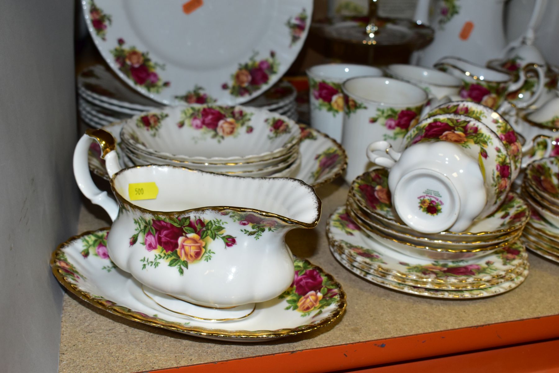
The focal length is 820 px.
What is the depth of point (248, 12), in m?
0.936
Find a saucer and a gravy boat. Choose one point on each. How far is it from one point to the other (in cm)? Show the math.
Saucer: pixel (144, 309), depth ≈ 64.1 cm
Gravy boat: pixel (199, 228), depth ≈ 60.8 cm
Gap in the image plane ≈ 7.9 cm
Depth gap = 64.1 - 60.8 = 3.3 cm
Straight-line distance = √(gap in the image plane² + depth gap²) = √(7.9² + 3.3²) = 8.6 cm
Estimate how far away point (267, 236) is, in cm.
60.6
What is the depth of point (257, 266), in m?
0.611
